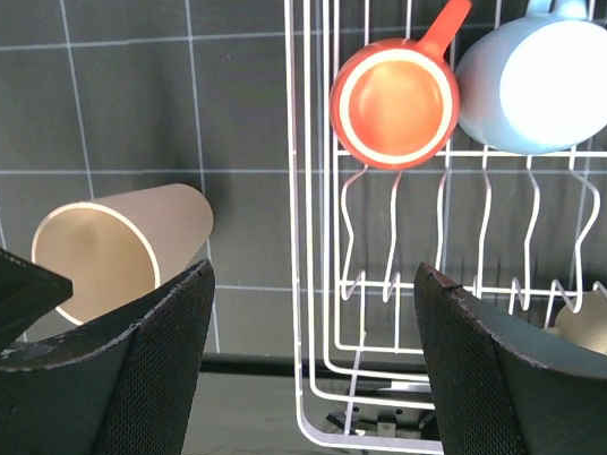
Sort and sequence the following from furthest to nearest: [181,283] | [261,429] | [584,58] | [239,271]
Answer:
[261,429] > [239,271] > [584,58] > [181,283]

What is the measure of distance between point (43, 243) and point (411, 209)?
26.7cm

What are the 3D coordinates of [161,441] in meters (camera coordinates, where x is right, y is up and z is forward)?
(-0.032, -0.048, 0.102)

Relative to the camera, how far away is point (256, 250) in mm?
400

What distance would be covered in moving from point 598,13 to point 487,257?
0.197 meters

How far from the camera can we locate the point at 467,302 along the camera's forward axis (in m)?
0.105

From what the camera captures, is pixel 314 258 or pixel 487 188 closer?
pixel 487 188

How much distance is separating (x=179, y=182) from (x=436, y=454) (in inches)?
12.35

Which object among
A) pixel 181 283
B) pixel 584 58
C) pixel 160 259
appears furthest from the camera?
pixel 160 259

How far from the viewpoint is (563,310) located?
13.28 inches

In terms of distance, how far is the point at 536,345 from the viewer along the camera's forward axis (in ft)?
0.258

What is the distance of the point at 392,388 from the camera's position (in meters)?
0.413

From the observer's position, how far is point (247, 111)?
36.5cm

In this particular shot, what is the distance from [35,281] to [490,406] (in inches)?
9.81

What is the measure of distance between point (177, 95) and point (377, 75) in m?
0.212

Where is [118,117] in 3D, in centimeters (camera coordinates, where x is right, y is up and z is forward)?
(-16.0, 9.6, 38.6)

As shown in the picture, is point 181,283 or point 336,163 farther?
point 336,163

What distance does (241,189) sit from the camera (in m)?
0.385

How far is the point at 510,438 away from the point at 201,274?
0.297 ft

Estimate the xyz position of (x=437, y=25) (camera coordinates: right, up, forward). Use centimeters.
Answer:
(7.1, 10.7, 22.9)

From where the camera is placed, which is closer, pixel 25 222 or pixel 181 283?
pixel 181 283

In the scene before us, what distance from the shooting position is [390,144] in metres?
0.227

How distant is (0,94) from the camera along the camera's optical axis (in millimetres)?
400
